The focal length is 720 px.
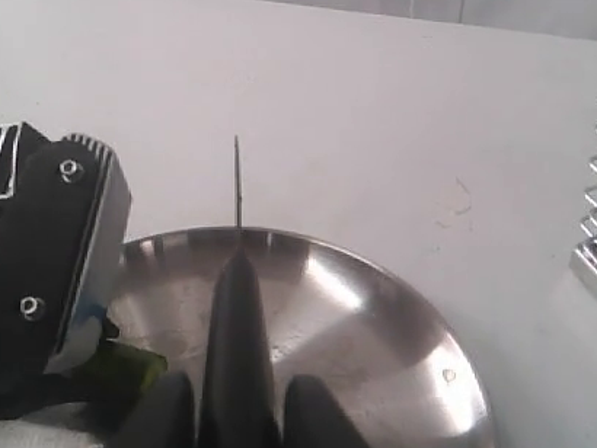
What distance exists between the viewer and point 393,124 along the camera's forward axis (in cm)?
50.9

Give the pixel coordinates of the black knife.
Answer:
[242, 335]

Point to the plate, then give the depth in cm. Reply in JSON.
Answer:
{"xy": [409, 386], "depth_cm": 33.4}

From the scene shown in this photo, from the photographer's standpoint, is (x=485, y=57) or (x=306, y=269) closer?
(x=306, y=269)

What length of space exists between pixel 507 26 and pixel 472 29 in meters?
0.063

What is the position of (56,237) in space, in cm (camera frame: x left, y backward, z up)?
(6.9, -19.8, -0.4)

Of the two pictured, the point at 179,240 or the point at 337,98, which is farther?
the point at 337,98

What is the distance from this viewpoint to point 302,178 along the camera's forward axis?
46.8cm

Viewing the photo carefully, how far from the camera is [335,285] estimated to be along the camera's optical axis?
0.384 m

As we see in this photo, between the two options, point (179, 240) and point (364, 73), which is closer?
point (179, 240)

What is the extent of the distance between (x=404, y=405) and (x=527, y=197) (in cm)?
17.2

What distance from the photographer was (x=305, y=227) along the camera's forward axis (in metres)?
0.430

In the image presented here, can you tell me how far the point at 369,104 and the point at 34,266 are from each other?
14.66 inches

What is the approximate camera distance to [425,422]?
0.319 metres

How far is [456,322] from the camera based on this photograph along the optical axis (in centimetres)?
36.7

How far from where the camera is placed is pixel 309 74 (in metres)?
0.570

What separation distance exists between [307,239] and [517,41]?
0.293 m

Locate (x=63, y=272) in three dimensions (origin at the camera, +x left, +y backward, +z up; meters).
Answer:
(0.066, -0.197, -0.014)

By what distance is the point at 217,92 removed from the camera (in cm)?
56.1
